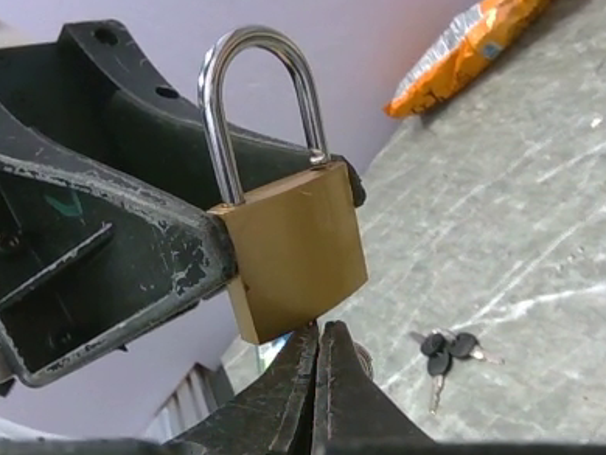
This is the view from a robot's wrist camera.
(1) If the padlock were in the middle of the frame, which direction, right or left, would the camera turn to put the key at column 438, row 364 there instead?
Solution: right
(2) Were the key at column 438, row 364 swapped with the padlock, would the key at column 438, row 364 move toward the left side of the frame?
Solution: yes
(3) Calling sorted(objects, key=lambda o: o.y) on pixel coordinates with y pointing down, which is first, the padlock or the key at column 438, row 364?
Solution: the padlock
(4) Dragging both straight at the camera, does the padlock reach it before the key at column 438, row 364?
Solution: yes
